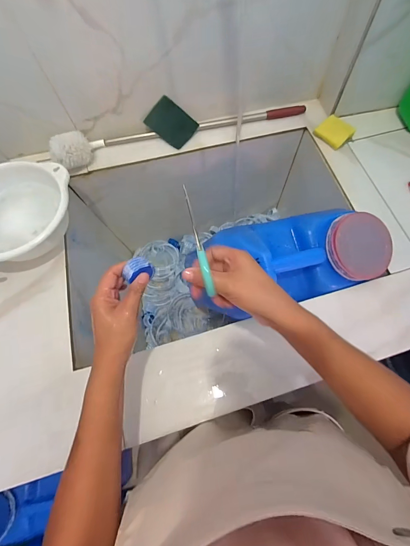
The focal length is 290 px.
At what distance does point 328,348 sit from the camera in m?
0.30

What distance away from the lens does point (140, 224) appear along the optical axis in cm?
90.9

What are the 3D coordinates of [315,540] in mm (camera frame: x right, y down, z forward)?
(75, 175, 204)

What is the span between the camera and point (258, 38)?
531mm

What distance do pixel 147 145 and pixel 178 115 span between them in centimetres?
9.9

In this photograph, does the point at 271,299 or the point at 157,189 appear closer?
the point at 271,299

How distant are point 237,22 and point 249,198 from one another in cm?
47.2

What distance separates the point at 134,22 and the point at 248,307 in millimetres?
520

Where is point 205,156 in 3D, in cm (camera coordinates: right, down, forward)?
(0.3, -32.2, 75.6)

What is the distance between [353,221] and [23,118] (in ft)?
2.21

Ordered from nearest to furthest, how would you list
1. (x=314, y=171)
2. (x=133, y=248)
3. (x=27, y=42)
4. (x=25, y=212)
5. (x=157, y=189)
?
(x=27, y=42), (x=25, y=212), (x=314, y=171), (x=157, y=189), (x=133, y=248)

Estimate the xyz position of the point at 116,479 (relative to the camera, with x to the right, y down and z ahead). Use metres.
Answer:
(-0.093, 0.220, 0.344)

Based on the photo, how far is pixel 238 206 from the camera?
931 millimetres

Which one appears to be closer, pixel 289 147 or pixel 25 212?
pixel 25 212

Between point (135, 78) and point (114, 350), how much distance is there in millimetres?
516

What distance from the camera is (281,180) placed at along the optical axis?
0.83m

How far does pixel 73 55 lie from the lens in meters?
0.49

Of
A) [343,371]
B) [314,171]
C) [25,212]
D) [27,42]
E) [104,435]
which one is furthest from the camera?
[314,171]

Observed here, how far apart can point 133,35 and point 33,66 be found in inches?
7.25

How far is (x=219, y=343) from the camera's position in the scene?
50.6cm

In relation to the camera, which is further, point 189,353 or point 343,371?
point 189,353

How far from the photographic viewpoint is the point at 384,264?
496mm

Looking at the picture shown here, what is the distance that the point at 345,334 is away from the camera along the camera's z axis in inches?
20.78
